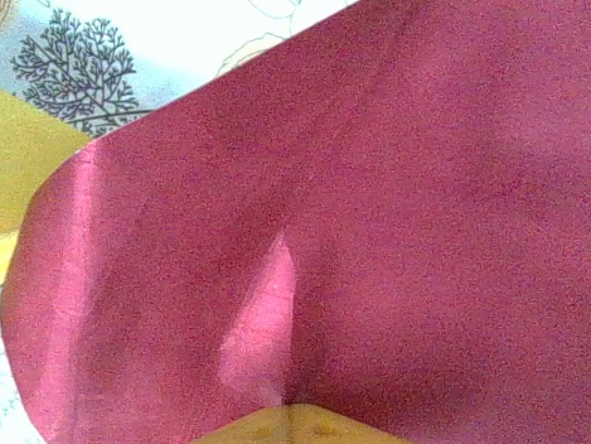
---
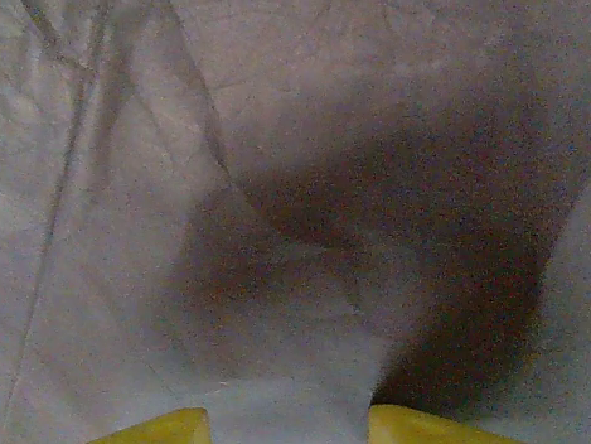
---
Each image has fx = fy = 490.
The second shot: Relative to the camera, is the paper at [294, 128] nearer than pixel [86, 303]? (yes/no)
yes
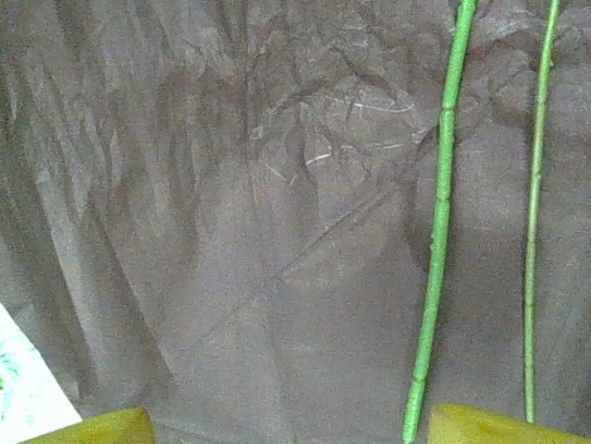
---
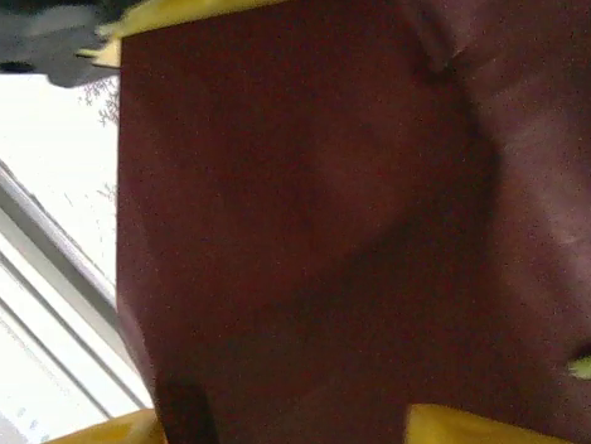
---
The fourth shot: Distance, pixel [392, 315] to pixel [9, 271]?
approximately 191 millimeters
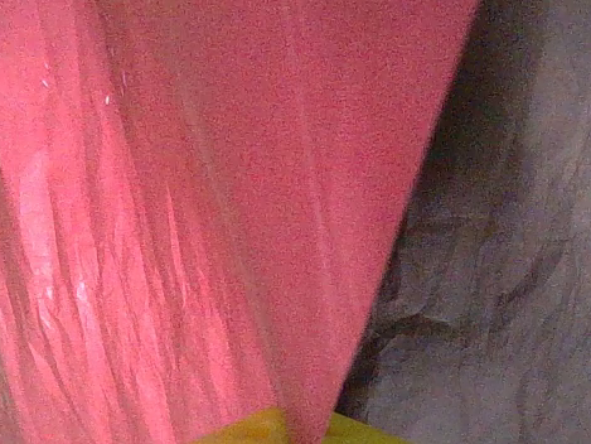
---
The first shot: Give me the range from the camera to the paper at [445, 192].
approximately 116 millimeters
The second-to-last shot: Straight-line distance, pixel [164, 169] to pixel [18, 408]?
approximately 278 millimeters
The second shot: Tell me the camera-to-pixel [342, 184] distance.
approximately 68 millimeters
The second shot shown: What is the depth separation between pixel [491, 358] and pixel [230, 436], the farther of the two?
approximately 22 millimeters
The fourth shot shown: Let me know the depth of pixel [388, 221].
approximately 126 millimeters
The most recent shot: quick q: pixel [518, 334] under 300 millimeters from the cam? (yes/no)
yes
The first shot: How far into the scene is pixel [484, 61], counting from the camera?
approximately 112 millimeters
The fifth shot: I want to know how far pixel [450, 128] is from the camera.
approximately 142 millimeters
